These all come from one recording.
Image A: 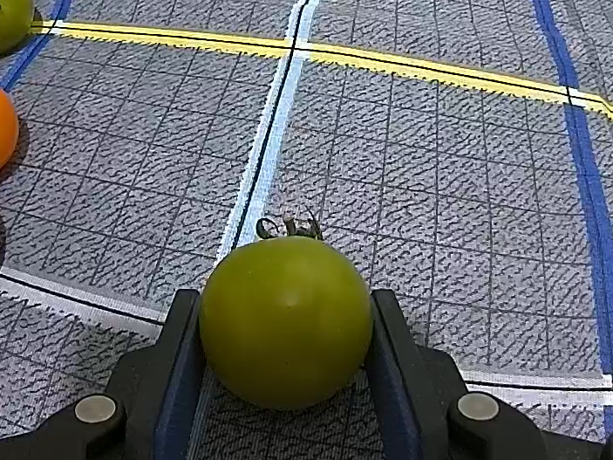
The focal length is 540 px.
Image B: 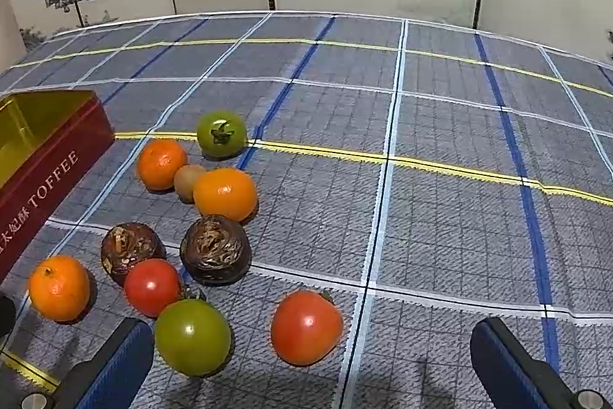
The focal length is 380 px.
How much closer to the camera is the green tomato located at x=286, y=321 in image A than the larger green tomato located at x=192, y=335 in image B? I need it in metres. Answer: 0.055 meters.
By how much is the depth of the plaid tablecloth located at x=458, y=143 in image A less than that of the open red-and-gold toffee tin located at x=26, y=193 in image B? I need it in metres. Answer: 0.058 meters.
